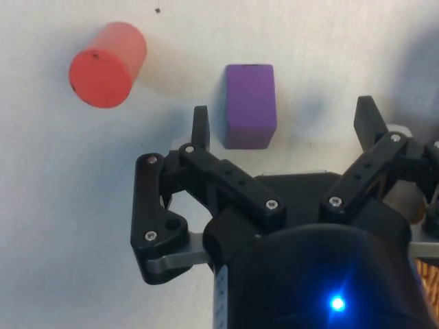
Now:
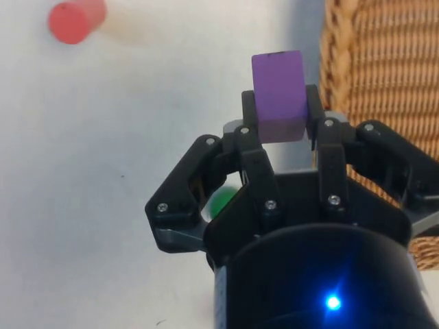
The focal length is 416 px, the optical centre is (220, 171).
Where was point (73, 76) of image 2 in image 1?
[91, 132]
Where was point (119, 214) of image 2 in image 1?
[132, 299]
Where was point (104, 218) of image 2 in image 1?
[112, 302]
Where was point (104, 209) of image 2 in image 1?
[113, 292]
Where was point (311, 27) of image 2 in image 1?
[421, 89]
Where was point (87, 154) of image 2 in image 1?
[99, 228]
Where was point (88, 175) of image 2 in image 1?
[97, 252]
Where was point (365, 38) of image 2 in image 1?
out of view
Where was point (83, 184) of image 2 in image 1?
[89, 263]
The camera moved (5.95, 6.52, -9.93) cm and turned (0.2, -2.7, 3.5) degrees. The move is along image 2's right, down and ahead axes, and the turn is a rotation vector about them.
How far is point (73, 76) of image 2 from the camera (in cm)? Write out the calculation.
In image 1: (91, 132)
Lens distortion: small
Corrected for the turn = (91, 132) rotated by (-0.2, 2.7, -3.5) degrees = (110, 141)
Parallax in y = 141 − 76 = 65 px
Pixels from centre = 141 − 171 = -30 px
Depth = (focal length × move down − pixels from centre × move ahead) / parallax = (416 × 6.52 − (-30) × (-9.93)) / 65 = (2712.32 − 297.9) / 65 = 2414.42 / 65 = 37.1 cm
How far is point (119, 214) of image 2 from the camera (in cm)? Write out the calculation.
In image 1: (132, 299)
Lens distortion: small
Corrected for the turn = (132, 299) rotated by (-0.2, 2.7, -3.5) degrees = (160, 304)
Parallax in y = 304 − 214 = 90 px
Pixels from centre = 304 − 171 = 133 px
Depth = (focal length × move down − pixels from centre × move ahead) / parallax = (416 × 6.52 − 133 × (-9.93)) / 90 = (2712.32 − (-1320.69)) / 90 = 4033.01 / 90 = 44.8 cm
